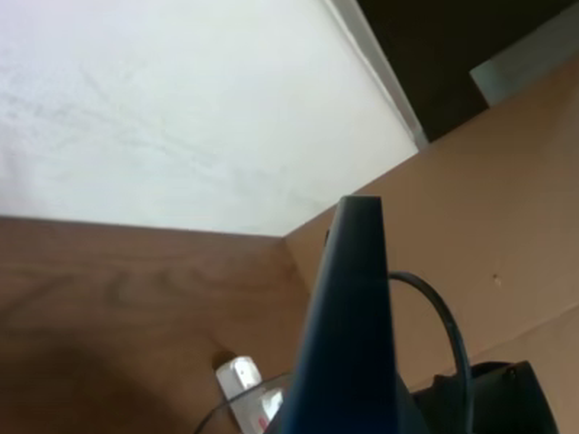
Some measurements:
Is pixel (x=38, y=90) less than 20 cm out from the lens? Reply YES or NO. NO
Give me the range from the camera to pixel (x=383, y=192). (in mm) 972
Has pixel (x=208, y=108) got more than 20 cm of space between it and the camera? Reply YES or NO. YES
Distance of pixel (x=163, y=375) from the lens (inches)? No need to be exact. 21
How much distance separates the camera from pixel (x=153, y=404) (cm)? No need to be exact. 51
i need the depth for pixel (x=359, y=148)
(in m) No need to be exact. 0.78
